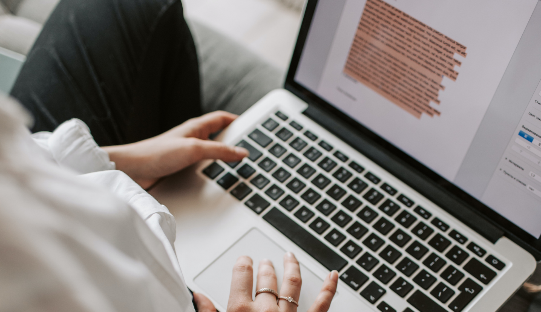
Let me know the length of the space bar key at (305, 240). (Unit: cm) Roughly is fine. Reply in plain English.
About 9 cm, I think.

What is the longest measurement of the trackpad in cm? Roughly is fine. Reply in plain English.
Maybe 11 cm.

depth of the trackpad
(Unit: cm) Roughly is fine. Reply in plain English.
About 52 cm from the camera.

